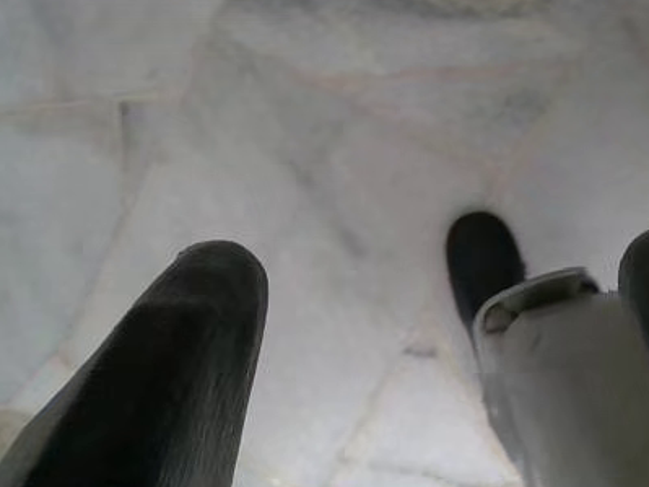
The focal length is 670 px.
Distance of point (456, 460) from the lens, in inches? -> 25.3
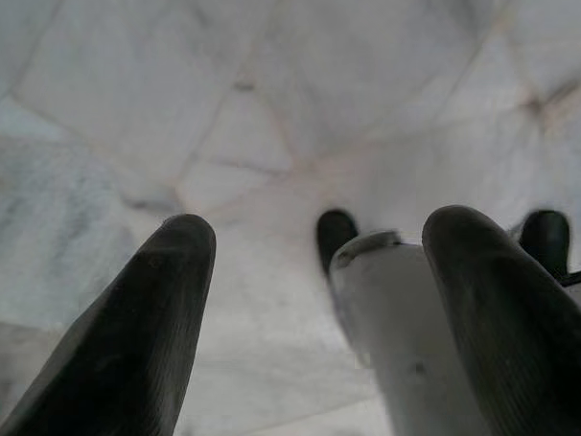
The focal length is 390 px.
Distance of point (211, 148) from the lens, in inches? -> 25.0
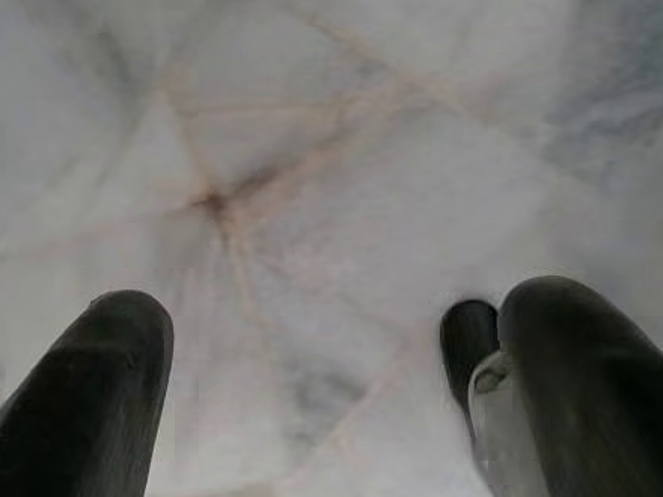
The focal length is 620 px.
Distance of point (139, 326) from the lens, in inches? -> 3.4
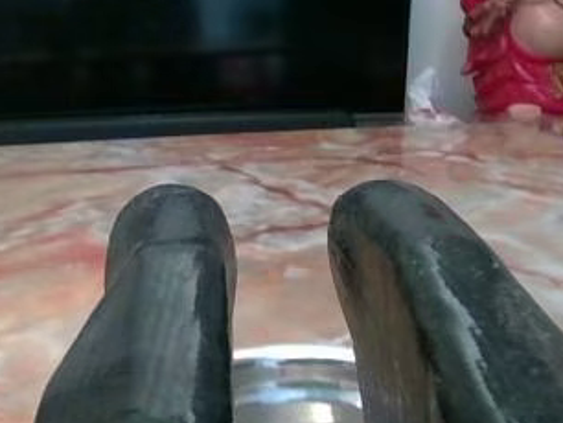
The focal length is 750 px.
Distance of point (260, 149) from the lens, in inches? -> 34.0
